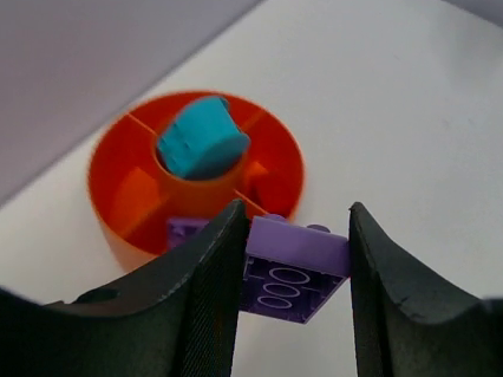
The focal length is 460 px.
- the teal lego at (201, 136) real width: 5.6 centimeters.
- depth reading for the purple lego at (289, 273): 14.9 centimeters.
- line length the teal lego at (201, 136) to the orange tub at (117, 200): 12.6 centimeters.
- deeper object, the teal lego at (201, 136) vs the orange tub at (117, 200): The orange tub.
